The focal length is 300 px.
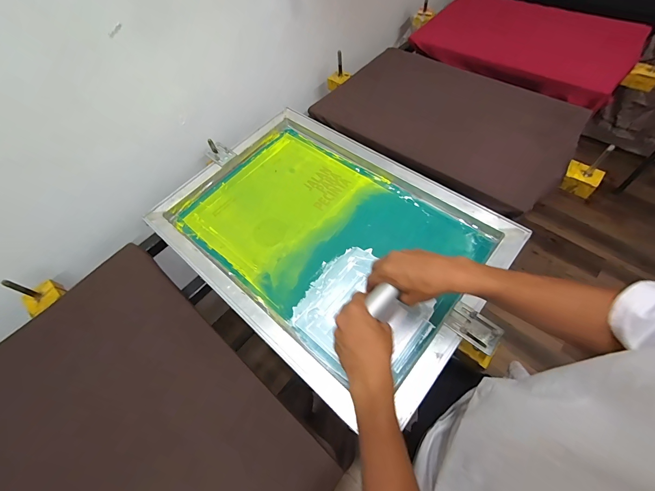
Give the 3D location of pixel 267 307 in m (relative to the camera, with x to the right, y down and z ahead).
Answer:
(-0.112, 0.117, 0.564)

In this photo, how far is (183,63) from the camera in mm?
760

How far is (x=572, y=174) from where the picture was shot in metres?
0.68

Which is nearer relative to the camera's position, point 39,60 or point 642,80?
point 39,60

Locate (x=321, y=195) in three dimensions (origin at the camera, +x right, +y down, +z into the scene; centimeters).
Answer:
(-1.4, -11.5, 68.7)

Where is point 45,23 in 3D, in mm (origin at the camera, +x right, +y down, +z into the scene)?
(-539, -425, 571)

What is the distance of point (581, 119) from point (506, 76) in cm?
27.6

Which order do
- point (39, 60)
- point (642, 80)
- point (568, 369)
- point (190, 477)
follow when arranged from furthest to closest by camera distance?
point (642, 80), point (39, 60), point (190, 477), point (568, 369)

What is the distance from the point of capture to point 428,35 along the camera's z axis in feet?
3.81

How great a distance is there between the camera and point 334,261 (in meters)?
0.60

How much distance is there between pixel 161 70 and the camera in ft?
2.41

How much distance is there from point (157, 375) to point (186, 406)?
81mm

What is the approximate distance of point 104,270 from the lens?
632mm

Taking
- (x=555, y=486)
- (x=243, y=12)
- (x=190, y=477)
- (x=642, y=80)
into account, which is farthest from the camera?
(x=642, y=80)

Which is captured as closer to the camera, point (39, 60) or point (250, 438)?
point (250, 438)

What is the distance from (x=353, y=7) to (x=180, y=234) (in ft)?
4.16

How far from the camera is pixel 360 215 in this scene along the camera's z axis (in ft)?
2.12

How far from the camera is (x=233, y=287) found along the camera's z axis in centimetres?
56.4

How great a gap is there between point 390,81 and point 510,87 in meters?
0.34

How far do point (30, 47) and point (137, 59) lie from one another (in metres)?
0.18

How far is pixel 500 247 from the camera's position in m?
0.55

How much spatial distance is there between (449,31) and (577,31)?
43.2 centimetres

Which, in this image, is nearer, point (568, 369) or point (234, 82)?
point (568, 369)
